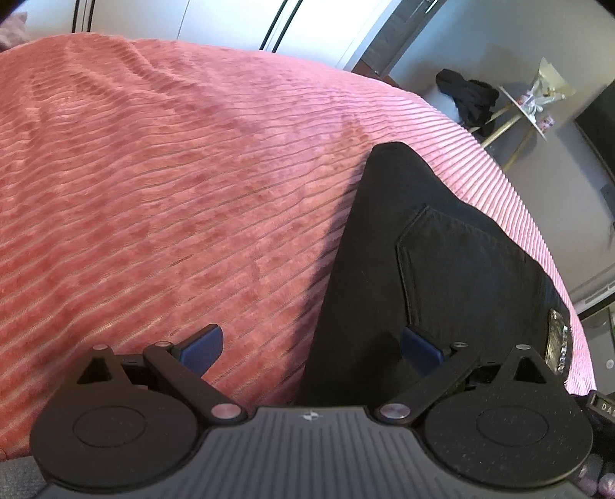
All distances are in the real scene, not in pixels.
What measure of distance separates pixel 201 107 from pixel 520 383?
28.9cm

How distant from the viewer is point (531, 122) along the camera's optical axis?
3.754 feet

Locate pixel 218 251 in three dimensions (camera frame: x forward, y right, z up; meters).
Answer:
(0.175, -0.059, 0.006)

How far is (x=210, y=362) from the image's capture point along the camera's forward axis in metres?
0.120

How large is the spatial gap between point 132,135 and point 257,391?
0.675ft

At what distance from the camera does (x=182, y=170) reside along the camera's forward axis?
0.185m

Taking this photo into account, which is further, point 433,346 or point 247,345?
point 247,345

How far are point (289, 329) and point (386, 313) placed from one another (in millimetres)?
59

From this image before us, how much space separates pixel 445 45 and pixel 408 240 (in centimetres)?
250.3

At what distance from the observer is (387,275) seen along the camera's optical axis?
0.589ft

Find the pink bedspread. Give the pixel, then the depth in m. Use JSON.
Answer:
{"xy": [173, 173], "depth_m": 0.180}

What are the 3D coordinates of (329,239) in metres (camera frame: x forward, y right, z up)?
(0.222, 0.013, 0.018)

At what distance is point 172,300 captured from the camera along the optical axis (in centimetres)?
14.7

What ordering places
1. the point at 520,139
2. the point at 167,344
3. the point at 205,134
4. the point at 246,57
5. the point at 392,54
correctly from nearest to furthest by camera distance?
the point at 167,344
the point at 205,134
the point at 246,57
the point at 520,139
the point at 392,54

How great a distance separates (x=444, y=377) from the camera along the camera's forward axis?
0.243 ft

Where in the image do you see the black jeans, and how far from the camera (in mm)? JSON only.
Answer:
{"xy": [415, 269], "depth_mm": 192}

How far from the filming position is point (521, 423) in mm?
46

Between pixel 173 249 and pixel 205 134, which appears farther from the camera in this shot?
pixel 205 134

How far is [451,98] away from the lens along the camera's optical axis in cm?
149.7
